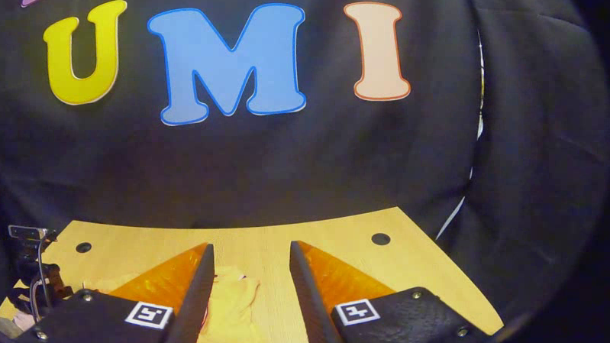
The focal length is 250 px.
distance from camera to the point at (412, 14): 54.2 cm
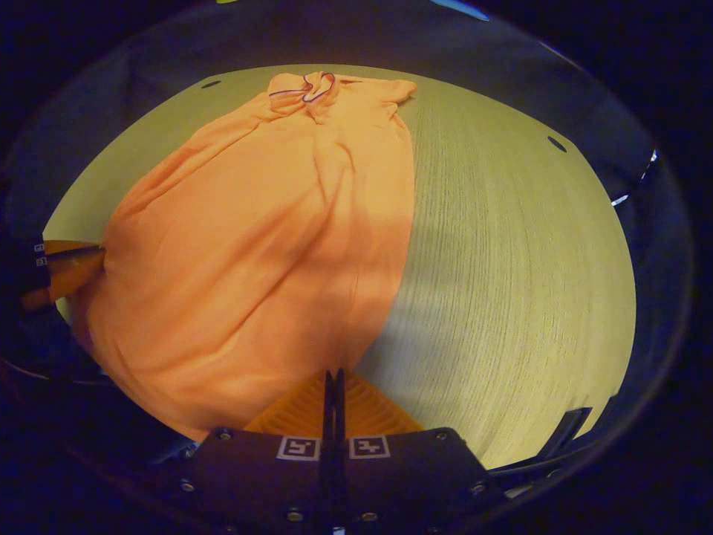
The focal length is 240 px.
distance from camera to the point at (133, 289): 13.0 cm
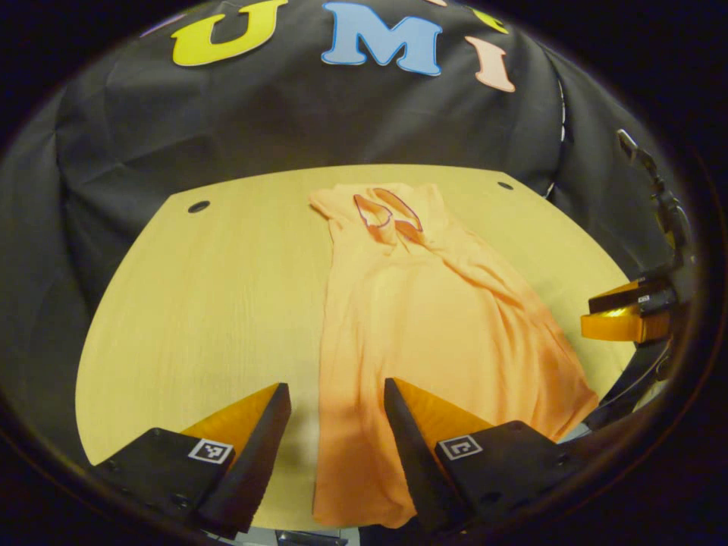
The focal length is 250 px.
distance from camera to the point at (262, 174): 57.6 cm
